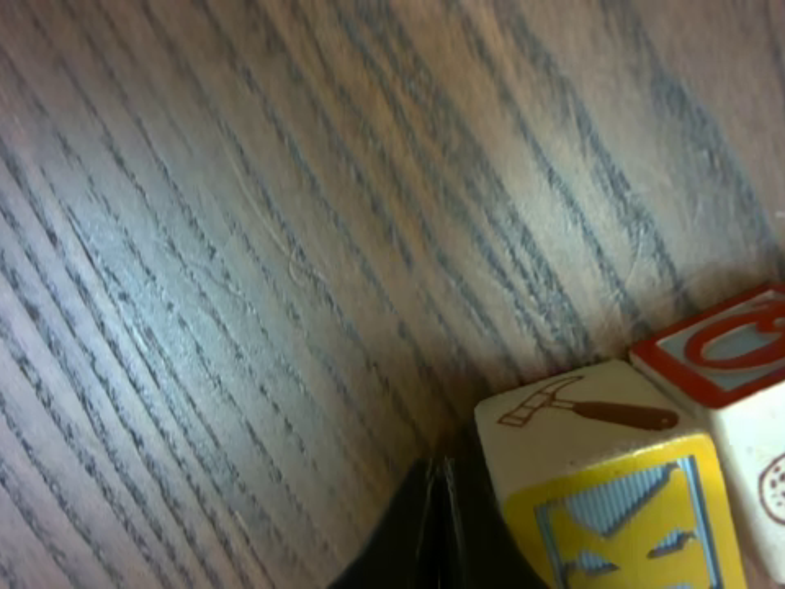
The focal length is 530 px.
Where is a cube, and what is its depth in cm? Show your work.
Position in the image: (599, 455)
Edge pixels: (504, 519), (716, 463)
Apparent size = sqrt((716 - 504)^2 + (519 - 463)^2) = 219 px
Actual size: about 3.0 cm
Depth = focal length * actual size / apparent size = 530 * 3.0 / 219 = 7.3 cm
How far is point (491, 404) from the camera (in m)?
0.10
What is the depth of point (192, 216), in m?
0.09
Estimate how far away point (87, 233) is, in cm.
9.2
